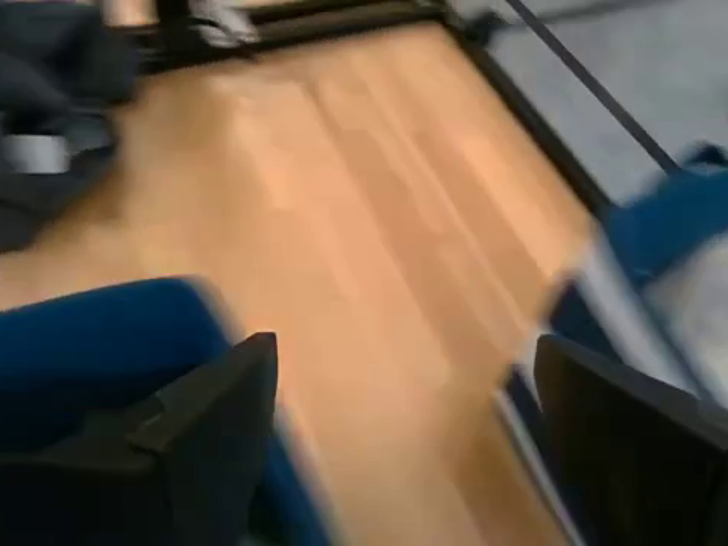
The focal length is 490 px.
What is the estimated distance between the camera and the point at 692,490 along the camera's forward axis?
6.3cm

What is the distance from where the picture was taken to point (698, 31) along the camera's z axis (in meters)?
2.28

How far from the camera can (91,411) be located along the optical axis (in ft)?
0.76

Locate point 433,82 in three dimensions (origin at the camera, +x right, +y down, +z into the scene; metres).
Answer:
(0.090, -0.248, 0.643)

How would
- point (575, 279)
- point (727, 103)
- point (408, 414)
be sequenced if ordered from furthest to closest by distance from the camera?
point (727, 103) > point (408, 414) > point (575, 279)

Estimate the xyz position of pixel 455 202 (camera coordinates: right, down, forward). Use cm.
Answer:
(10.3, -7.9, 55.4)

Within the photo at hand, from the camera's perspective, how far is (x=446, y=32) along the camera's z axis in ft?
2.28

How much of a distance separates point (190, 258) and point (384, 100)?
1.021 ft

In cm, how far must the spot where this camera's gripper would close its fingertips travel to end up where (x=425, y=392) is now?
35.6

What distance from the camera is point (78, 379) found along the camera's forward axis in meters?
0.21

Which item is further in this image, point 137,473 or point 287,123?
point 287,123

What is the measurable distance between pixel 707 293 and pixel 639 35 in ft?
7.89

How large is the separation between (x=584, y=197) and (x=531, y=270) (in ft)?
0.41

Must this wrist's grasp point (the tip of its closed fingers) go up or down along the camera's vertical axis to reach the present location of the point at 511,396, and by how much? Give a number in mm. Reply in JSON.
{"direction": "down", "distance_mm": 85}

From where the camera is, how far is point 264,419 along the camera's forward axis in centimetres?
9.4

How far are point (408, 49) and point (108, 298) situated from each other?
59.9 cm

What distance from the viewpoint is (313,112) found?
1.967ft

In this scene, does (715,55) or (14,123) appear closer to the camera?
(14,123)

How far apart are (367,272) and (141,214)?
0.793ft

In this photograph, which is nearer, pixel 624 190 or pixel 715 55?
pixel 624 190

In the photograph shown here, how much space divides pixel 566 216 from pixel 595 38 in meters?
2.04

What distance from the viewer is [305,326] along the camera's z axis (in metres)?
0.47

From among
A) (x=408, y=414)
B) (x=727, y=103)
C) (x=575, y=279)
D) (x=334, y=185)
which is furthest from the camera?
(x=727, y=103)

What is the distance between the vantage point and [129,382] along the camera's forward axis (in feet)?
0.74

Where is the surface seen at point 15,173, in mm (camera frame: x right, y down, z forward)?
(-314, -90, 443)

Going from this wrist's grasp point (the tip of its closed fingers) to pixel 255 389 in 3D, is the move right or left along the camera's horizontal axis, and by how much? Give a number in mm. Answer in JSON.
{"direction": "left", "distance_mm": 30}

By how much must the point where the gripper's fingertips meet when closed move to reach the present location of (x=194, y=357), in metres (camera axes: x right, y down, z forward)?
(-0.086, 0.019, 0.111)
